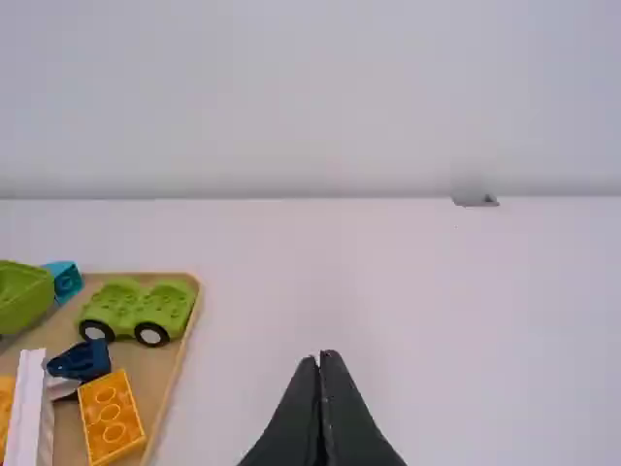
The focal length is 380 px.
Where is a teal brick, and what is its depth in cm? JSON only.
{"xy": [63, 282], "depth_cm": 36.7}
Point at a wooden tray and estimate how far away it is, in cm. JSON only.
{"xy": [146, 360], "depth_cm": 31.5}
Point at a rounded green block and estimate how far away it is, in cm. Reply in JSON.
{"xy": [24, 295], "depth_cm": 31.9}
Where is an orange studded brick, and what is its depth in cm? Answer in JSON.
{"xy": [113, 417], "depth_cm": 24.9}
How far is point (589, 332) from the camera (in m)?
0.35
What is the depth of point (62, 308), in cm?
36.4
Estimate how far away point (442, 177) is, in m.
0.59
